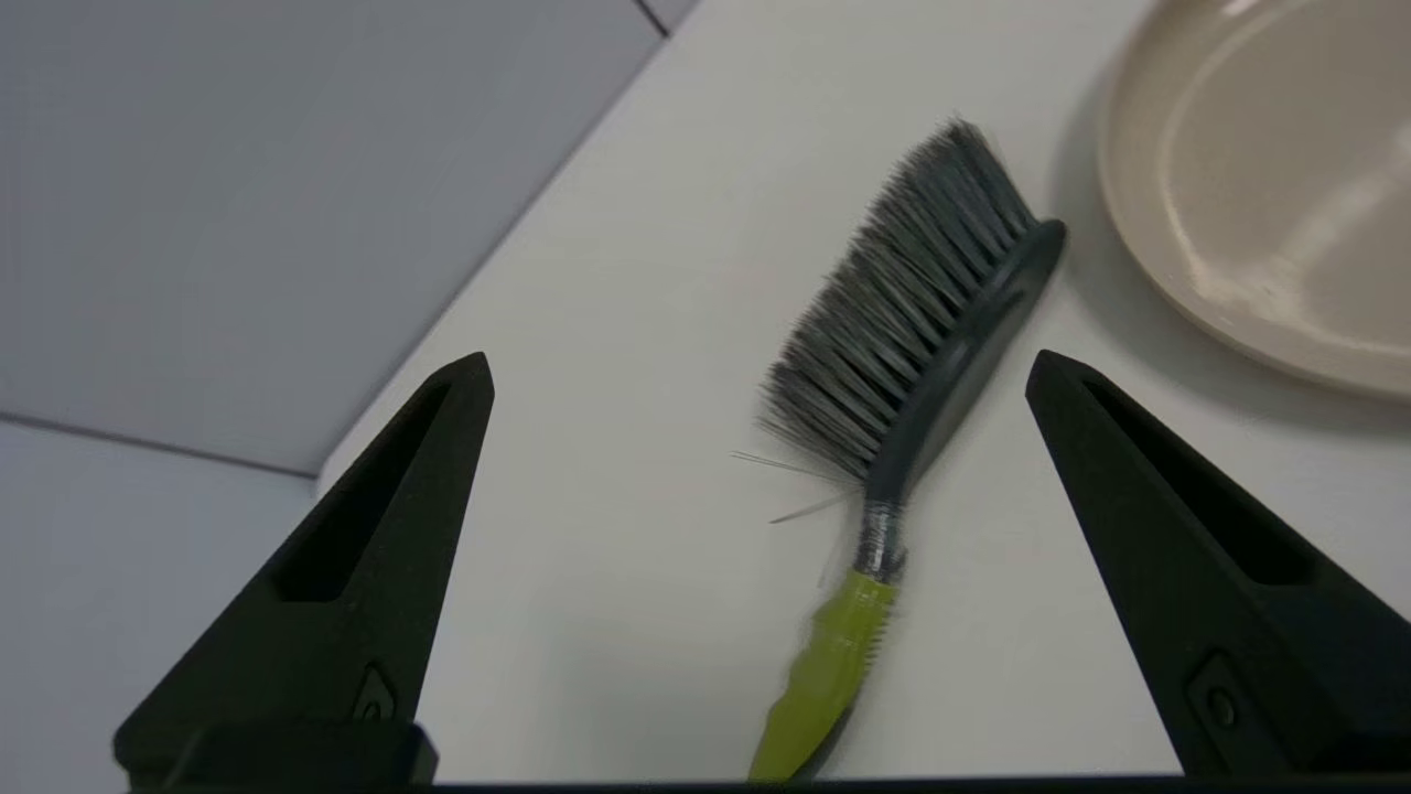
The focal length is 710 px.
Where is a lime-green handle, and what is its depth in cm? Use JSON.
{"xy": [850, 619], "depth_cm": 27.9}
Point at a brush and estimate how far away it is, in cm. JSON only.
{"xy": [913, 318], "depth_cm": 28.3}
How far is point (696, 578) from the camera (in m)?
0.351
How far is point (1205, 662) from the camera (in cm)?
7.9
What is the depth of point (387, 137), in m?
0.420
